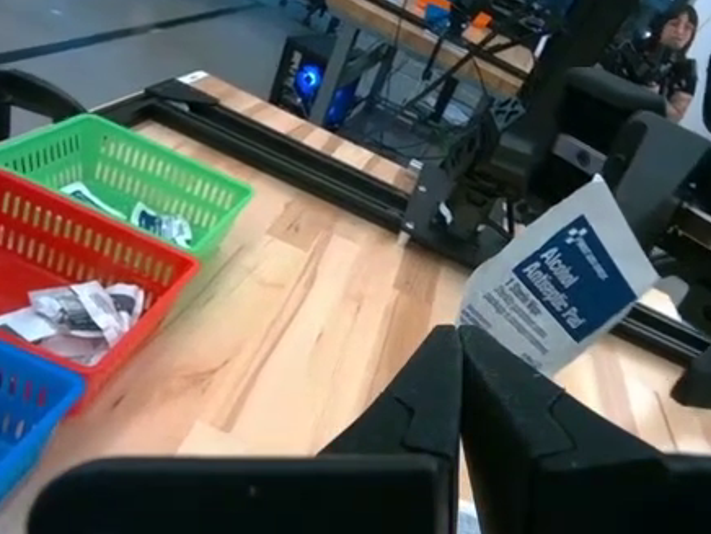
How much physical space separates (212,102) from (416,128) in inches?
93.16

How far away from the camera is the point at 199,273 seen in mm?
440

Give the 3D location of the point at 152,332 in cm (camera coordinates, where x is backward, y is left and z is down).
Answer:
(-37.5, 13.6, 4.4)

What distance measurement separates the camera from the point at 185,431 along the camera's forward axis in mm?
326

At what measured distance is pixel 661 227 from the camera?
162 millimetres

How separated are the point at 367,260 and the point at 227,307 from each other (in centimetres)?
16.8

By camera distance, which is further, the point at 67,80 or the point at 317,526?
the point at 67,80

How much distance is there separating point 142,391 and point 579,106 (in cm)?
29.4

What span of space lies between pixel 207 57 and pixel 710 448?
3.17 metres

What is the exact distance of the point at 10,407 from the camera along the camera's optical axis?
0.28 metres

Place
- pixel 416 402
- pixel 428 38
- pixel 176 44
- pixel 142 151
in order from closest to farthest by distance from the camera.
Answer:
pixel 416 402, pixel 142 151, pixel 428 38, pixel 176 44

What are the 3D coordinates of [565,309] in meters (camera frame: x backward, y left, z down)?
(-0.133, -0.055, 0.011)

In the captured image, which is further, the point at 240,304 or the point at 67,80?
the point at 67,80

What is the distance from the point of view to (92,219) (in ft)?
1.19

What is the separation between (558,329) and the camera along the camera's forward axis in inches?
5.24

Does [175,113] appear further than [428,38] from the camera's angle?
No

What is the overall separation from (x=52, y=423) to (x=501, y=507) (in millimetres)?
235

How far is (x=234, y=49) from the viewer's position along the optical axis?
11.040ft

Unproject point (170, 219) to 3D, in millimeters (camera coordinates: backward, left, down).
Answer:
(-469, 156, -41)

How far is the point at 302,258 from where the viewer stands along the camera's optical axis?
50.4cm

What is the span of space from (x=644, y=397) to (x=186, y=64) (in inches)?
115.73

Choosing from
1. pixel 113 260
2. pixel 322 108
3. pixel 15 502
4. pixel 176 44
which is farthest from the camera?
pixel 176 44

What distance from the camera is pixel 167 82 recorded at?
64.0 centimetres
